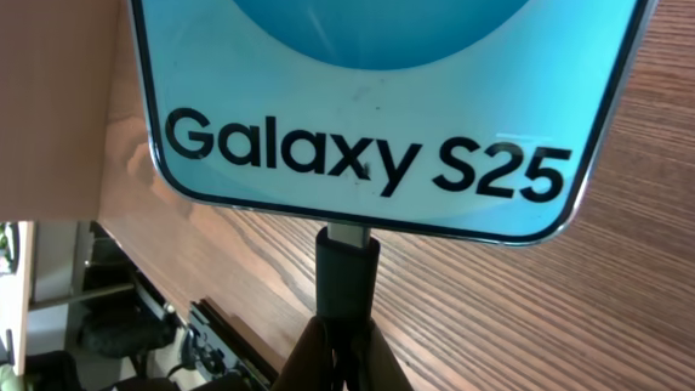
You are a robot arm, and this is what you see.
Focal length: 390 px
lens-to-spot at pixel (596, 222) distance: 0.235 m
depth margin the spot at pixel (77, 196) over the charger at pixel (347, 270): 0.615 m
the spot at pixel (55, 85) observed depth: 0.610 m
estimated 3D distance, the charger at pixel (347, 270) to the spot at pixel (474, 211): 0.030 m
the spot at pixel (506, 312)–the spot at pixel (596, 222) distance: 0.083 m
